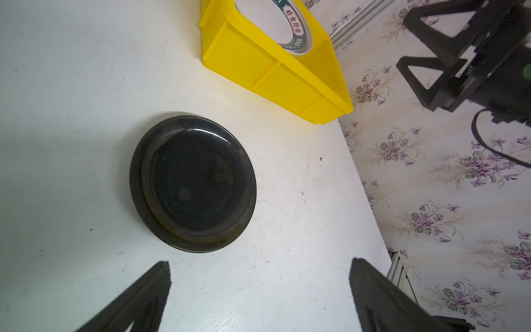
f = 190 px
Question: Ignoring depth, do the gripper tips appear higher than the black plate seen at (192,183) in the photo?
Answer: No

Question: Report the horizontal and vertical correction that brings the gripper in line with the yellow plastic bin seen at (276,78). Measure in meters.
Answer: Right 0.030 metres, then up 0.066 metres

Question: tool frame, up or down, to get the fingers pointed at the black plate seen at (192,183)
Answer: Down

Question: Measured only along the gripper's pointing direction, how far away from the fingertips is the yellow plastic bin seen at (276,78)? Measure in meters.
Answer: 0.298 metres

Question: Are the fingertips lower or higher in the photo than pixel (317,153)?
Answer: Lower

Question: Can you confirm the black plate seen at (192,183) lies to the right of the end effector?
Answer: No

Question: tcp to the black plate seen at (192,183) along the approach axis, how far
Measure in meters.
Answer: 0.124 metres

